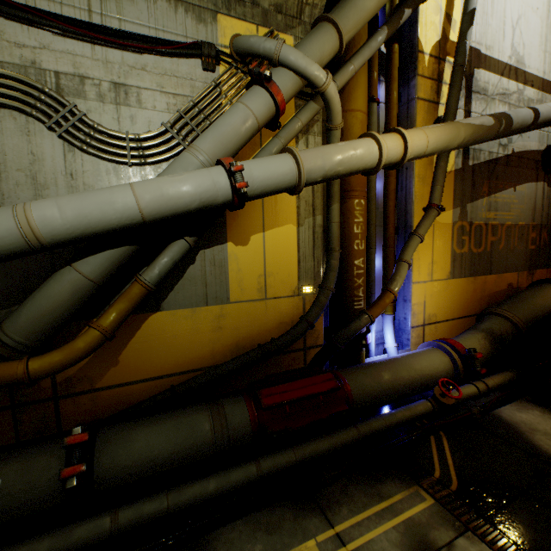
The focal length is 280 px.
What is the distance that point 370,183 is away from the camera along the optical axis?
18.8ft

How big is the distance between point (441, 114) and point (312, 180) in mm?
4713

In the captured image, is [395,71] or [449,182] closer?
[395,71]

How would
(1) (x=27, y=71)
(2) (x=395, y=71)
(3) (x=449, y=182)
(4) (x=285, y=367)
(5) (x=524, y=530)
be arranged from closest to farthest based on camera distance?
(5) (x=524, y=530)
(1) (x=27, y=71)
(4) (x=285, y=367)
(2) (x=395, y=71)
(3) (x=449, y=182)

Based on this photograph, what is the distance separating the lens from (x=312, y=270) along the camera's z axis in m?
5.27

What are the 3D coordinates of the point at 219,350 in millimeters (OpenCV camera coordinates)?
(-955, 1275, 4664)

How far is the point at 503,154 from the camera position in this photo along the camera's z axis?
7348 mm

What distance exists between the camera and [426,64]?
598 cm

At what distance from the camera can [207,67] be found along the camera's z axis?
4.15 metres

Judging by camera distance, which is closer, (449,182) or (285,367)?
(285,367)

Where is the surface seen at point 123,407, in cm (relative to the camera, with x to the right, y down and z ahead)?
(-229, 199, 414)

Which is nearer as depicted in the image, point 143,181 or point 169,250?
point 143,181

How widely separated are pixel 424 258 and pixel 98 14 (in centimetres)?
718

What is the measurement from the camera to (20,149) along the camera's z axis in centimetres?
342

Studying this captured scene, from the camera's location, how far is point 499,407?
4777 mm

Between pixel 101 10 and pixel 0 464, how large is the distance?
549 centimetres

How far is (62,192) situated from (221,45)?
3.22m

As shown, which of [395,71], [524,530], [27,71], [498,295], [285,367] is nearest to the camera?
[524,530]

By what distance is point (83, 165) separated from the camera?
3.69m

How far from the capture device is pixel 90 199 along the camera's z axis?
2768 millimetres

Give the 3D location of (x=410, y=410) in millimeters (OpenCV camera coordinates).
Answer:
(2107, 2107, 4309)

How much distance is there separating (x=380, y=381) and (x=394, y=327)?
2.68 metres

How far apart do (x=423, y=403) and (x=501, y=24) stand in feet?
30.3
